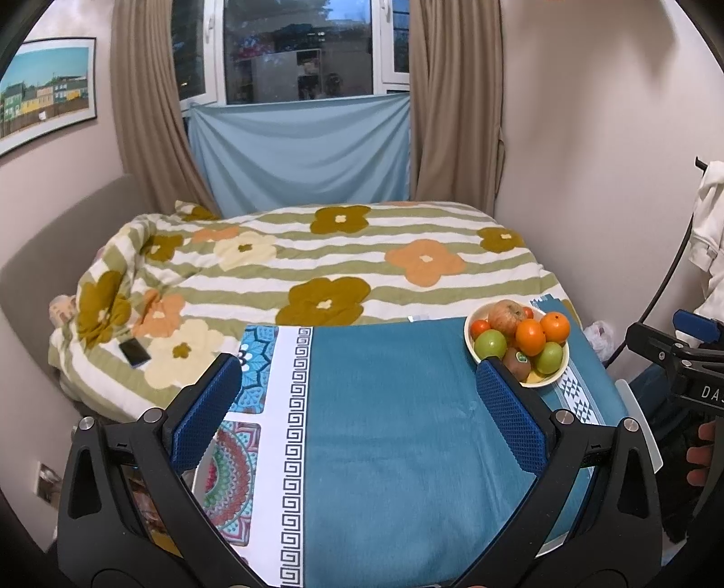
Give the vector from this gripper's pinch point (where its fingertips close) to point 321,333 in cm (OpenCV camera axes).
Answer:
(-6.8, 6.5, 35.2)

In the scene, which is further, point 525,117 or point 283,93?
point 283,93

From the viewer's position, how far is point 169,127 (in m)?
1.117

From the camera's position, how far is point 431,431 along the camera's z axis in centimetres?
32.3

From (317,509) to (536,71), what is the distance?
163.2 centimetres

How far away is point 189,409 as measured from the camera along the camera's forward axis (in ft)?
0.217

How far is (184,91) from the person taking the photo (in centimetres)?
111.9

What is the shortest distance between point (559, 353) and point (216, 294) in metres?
0.967

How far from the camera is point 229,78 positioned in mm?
1160

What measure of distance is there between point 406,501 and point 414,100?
158.8 cm

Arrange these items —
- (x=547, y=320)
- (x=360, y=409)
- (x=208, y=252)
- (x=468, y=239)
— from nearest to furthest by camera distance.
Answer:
(x=360, y=409)
(x=547, y=320)
(x=208, y=252)
(x=468, y=239)

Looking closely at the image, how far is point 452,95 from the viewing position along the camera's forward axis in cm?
117.8

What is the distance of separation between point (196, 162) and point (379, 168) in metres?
1.111

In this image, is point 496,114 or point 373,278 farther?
point 496,114

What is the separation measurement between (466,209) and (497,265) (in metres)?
0.555

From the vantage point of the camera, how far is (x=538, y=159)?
3.392 ft

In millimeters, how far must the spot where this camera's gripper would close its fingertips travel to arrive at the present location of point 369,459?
255

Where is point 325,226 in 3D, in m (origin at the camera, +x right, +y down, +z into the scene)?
(-0.157, -0.224, 1.220)

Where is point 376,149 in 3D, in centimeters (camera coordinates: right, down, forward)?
(9.5, -74.6, 151.6)

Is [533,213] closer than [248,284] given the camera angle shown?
No

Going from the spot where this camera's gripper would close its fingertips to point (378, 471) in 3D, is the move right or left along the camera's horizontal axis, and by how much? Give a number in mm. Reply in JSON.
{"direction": "right", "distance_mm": 23}

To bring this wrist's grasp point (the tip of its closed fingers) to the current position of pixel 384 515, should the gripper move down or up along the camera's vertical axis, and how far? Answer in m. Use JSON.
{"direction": "down", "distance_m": 0.239}

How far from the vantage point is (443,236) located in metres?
1.123

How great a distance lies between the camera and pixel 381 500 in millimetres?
248

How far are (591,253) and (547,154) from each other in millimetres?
495

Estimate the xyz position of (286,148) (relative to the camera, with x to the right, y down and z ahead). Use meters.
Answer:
(-0.426, -0.740, 1.439)

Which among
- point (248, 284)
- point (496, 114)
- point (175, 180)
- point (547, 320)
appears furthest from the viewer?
point (175, 180)
